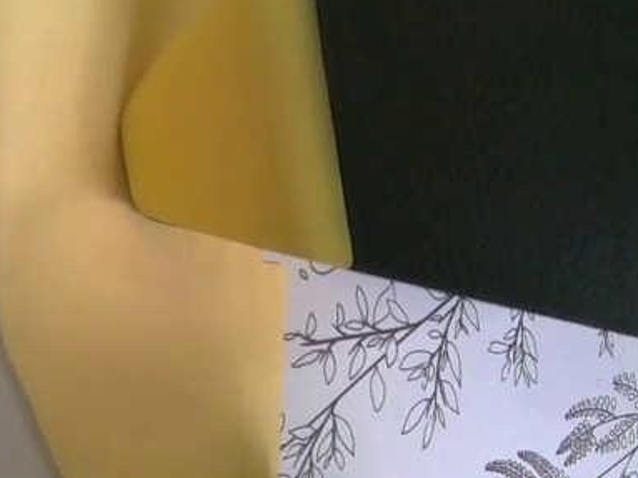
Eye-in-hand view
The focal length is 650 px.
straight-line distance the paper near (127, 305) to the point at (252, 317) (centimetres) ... 2.0
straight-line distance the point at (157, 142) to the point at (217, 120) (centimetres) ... 1.4
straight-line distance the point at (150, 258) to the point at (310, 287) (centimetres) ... 2.8
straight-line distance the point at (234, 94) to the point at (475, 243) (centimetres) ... 2.9
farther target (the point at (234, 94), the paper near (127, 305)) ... paper near (127, 305)
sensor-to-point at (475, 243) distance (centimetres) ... 5.9
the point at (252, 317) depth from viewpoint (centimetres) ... 9.9
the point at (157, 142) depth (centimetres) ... 8.0
